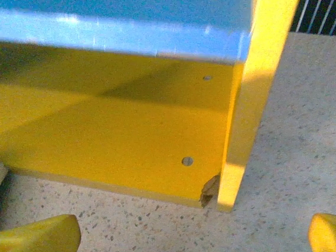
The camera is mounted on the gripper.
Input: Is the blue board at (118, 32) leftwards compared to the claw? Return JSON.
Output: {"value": true}
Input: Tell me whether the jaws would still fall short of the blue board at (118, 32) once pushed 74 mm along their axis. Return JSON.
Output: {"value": false}
